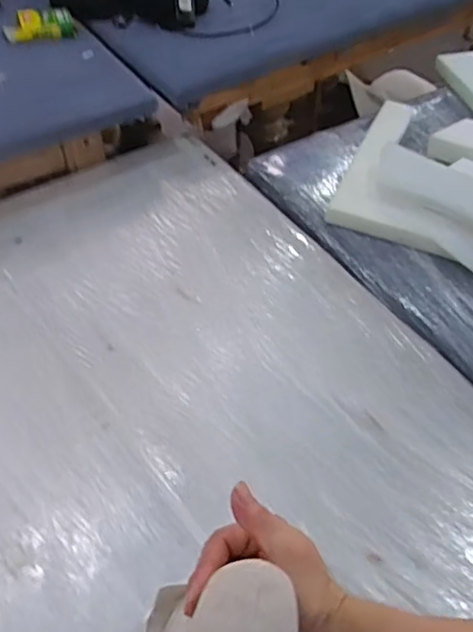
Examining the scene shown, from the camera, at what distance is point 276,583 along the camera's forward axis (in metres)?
0.40

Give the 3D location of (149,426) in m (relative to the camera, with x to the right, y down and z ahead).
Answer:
(-0.127, 0.164, 0.932)

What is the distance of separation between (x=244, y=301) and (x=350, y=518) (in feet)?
1.35

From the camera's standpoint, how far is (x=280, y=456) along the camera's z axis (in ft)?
2.93

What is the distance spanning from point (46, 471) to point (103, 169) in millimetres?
687

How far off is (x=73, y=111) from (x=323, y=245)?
0.59 m

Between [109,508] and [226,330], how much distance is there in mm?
332

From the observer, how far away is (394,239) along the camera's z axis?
1151mm

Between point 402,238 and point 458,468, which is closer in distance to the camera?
point 458,468

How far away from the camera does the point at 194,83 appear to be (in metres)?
1.33

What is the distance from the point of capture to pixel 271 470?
881 millimetres

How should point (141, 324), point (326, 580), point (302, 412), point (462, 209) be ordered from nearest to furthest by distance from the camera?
point (326, 580)
point (302, 412)
point (141, 324)
point (462, 209)

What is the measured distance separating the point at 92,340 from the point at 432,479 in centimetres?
58.1

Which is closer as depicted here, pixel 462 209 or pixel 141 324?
pixel 141 324

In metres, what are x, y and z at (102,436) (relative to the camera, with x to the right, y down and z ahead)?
(-0.193, 0.176, 0.923)

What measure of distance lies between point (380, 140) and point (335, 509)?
76.5 cm

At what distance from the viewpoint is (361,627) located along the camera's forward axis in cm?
44.8

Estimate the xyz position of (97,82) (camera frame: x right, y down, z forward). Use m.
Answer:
(-0.296, -0.504, 1.332)

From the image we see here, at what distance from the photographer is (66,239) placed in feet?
3.95

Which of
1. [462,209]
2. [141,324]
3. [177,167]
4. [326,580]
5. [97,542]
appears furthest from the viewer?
[177,167]

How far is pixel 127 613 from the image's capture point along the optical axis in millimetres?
782

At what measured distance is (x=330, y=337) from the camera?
1.02 metres
